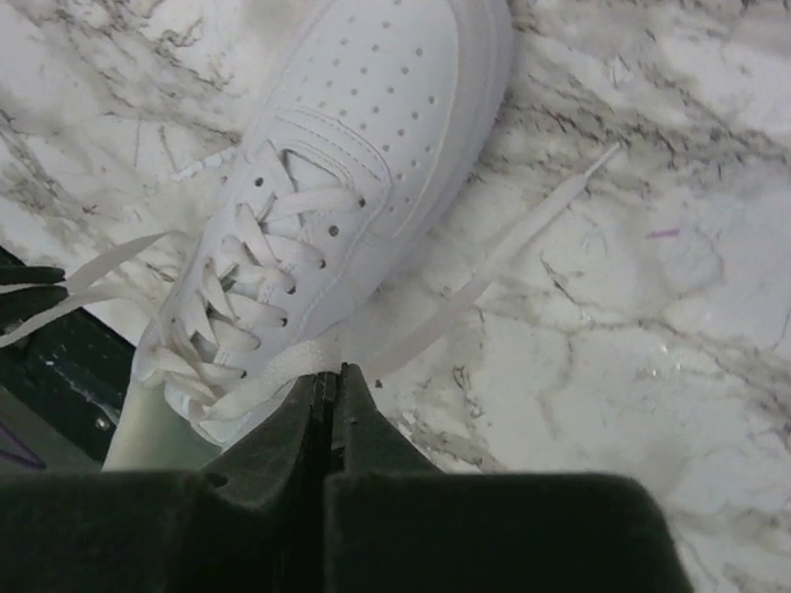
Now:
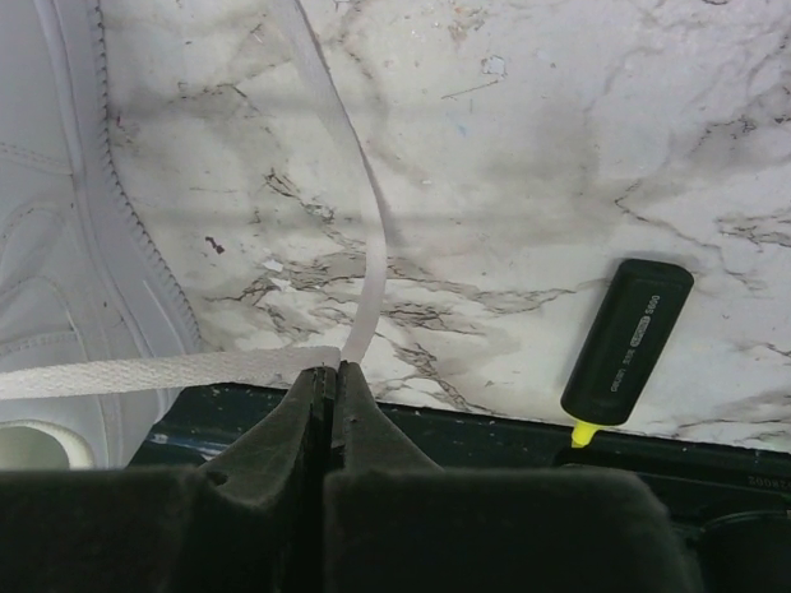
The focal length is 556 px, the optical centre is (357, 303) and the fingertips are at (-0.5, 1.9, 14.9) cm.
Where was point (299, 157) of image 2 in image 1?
[487, 372]
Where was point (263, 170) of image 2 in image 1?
[457, 363]
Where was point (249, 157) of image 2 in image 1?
[454, 351]
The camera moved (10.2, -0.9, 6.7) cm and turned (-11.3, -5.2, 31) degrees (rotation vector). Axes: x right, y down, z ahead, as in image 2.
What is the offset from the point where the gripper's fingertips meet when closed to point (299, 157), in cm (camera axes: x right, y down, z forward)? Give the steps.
In image 1: (487, 372)
Lens distortion: small
With the camera's turn undone = (487, 372) rotated by (11.3, 5.2, -31) degrees = (529, 174)
Parallax in x = 529 - 299 = 230 px
Pixels from centre = 529 - 357 = 172 px
Depth = (focal length × move right - pixels from centre × move ahead) / parallax = (556 × 10.2 - 172 × 6.7) / 230 = (5671.2 - 1152.4) / 230 = 4518.8 / 230 = 19.6 cm
Right of the camera = (x - centre x) × depth / focal length = (299 - 357) × 19.6 / 556 = -2.0 cm
Down from the camera = (y - centre y) × depth / focal length = (157 - 303) × 19.6 / 556 = -5.1 cm
Offset = (right, down, depth) - fingertips = (-2.0, -5.1, 19.6) - (-0.5, 1.9, 14.9) = (-1.5, -7.0, 4.7) cm
Between the fingers? no
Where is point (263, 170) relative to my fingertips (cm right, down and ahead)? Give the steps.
In image 1: (457, 363)
Lens distortion: small
With the camera's turn undone = (457, 363) rotated by (11.3, 5.2, -31) degrees = (497, 183)
Parallax in x = 497 - 263 = 234 px
Pixels from centre = 497 - 357 = 140 px
Depth = (focal length × move right - pixels from centre × move ahead) / parallax = (556 × 10.2 - 140 × 6.7) / 234 = (5671.2 - 938) / 234 = 4733.2 / 234 = 20.2 cm
Right of the camera = (x - centre x) × depth / focal length = (263 - 357) × 20.2 / 556 = -3.4 cm
Down from the camera = (y - centre y) × depth / focal length = (170 - 303) × 20.2 / 556 = -4.8 cm
Offset = (right, down, depth) - fingertips = (-3.4, -4.8, 20.2) - (-0.5, 1.9, 14.9) = (-2.9, -6.7, 5.3) cm
Between the fingers? no
